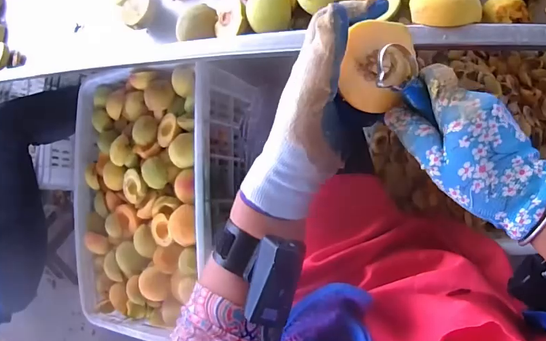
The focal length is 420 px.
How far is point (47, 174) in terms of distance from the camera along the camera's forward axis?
95.3cm

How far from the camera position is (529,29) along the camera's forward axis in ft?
0.998

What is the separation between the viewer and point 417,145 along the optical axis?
0.272m

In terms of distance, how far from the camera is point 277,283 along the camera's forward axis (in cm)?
29.3

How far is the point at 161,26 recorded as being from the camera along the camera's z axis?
1.896 feet

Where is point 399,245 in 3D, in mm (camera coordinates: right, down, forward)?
(139, 86, 447)

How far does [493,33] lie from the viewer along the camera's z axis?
316 millimetres

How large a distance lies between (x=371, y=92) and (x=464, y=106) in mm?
69

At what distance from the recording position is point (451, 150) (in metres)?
0.255

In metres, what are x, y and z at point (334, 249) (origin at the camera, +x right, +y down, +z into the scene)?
(0.064, 0.086, 0.441)

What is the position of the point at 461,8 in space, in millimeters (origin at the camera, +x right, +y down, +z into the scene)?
(168, -145, 328)

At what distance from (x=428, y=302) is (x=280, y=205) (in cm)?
13.5

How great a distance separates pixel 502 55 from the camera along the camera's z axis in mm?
624

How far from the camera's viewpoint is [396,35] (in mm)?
279
